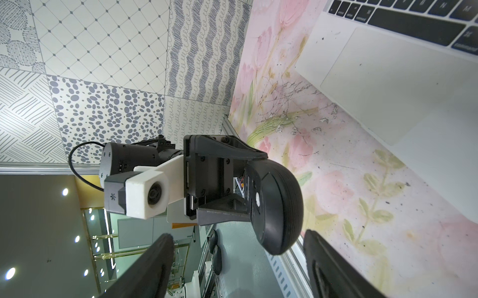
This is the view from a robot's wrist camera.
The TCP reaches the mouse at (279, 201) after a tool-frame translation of 1.0 inches to the right, 0.4 inches up and 0.7 inches forward.
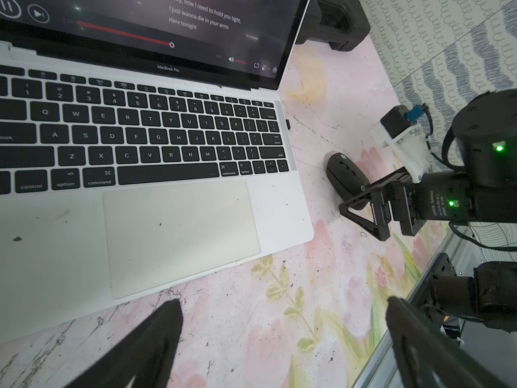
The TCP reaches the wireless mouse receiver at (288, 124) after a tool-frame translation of 0.3 inches to the right, 0.8 inches up and 10.7 inches forward.
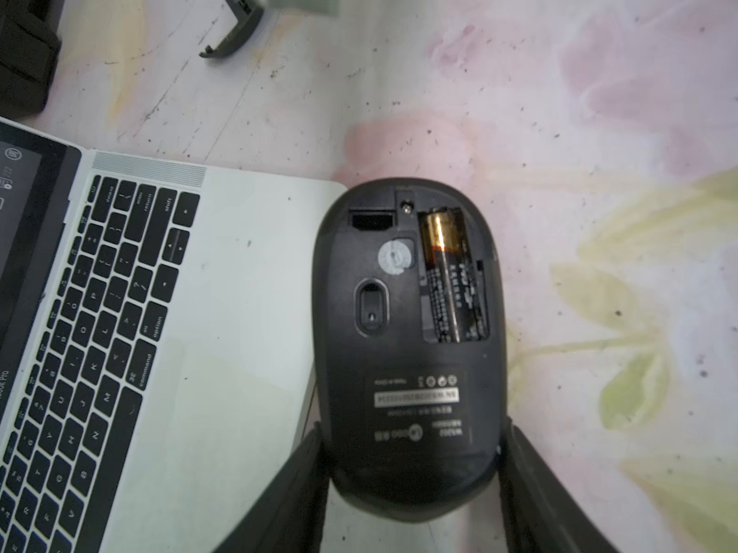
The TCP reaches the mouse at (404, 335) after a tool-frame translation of 0.1 inches to the left, 1.3 inches up and 0.3 inches forward.
